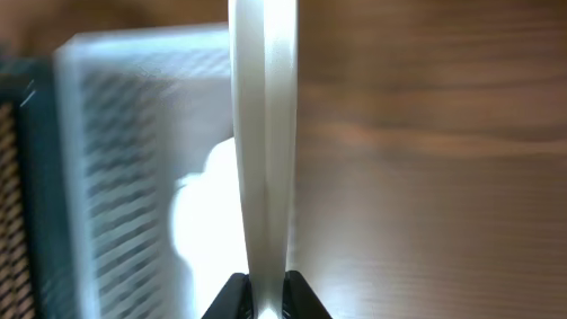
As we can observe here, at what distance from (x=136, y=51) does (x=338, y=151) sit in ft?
0.49

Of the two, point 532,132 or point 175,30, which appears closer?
point 532,132

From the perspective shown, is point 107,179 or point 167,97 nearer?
point 107,179

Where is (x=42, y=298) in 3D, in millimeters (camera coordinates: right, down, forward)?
(-216, 124, 309)

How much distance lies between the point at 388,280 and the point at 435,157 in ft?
0.32

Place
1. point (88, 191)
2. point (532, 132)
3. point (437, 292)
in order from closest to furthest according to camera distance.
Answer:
point (88, 191) → point (532, 132) → point (437, 292)

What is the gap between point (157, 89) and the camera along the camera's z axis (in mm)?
282

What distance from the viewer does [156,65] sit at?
242mm

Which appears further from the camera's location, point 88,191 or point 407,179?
point 407,179

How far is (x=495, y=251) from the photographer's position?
0.26 metres

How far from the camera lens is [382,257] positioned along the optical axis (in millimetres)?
273

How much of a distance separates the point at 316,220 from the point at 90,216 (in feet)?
0.51

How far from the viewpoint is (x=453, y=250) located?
0.26m

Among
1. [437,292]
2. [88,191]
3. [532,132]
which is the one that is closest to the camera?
[88,191]

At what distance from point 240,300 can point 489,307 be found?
254 mm

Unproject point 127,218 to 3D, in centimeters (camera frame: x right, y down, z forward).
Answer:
(-11.3, 4.2, 25.7)

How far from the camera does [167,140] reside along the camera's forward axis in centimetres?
28.6

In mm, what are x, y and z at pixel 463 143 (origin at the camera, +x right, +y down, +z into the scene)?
(122, -11, 255)

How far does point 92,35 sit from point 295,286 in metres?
0.29

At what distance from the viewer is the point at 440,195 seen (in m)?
0.26

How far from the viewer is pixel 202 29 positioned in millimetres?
276

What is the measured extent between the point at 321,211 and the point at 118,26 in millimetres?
218

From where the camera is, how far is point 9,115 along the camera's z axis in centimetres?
28.1
